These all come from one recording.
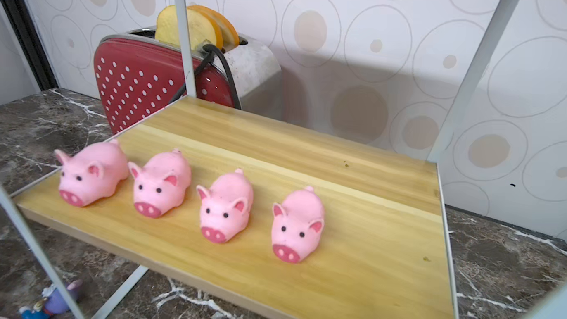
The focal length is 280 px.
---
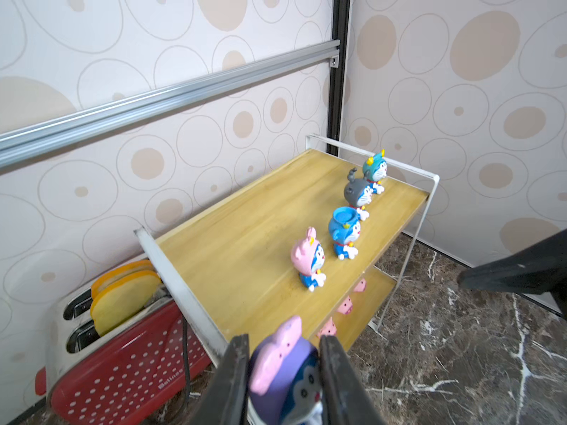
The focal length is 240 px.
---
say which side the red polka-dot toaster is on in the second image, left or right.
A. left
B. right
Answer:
A
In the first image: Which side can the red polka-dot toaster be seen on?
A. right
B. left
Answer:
B
